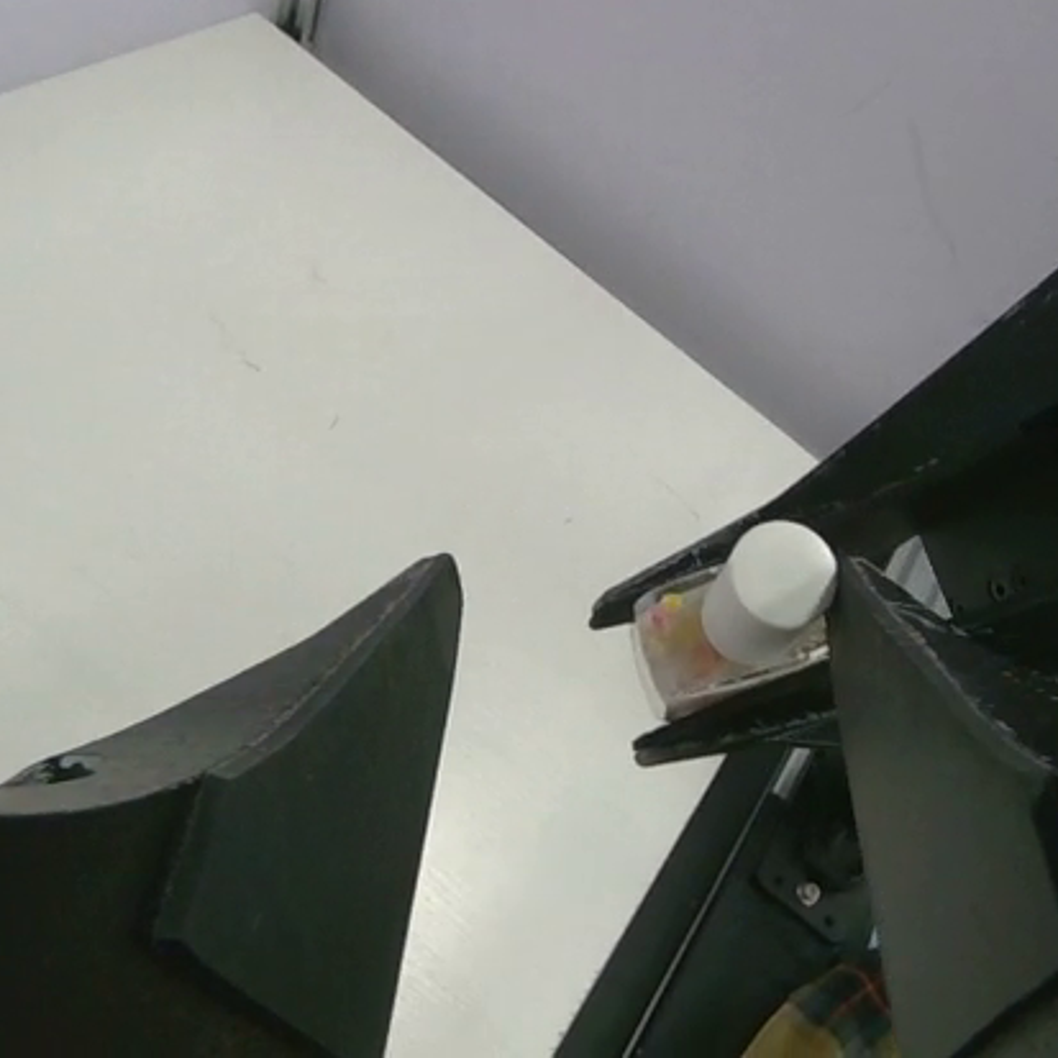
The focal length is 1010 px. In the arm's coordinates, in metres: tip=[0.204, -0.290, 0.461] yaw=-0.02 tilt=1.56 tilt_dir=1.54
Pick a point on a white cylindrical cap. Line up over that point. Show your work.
White cylindrical cap: pixel (772, 587)
Going straight down, the gripper lands at: (266, 1036)
Offset right in the image ≈ 0.019 m
Offset up in the image ≈ 0.000 m
Image right, in the arm's axes = (cos(yaw), sin(yaw)) = (cos(-0.02), sin(-0.02)) = (1.000, -0.020)
Image up, in the arm's axes = (-sin(yaw), cos(yaw)) = (0.020, 1.000)
Move = offset right × image right + offset up × image up = 0.019 × (1.000, -0.020) + 0.000 × (0.020, 1.000) = (0.019, 0.000) m
Target = tip + move = (0.204, -0.290) + (0.019, 0.000) = (0.223, -0.290) m
Distance to move = √(0.019² + 0.000²) = 0.019 m
Lined up to begin with (within 0.02 m)? 0.019 < 0.02, so yes
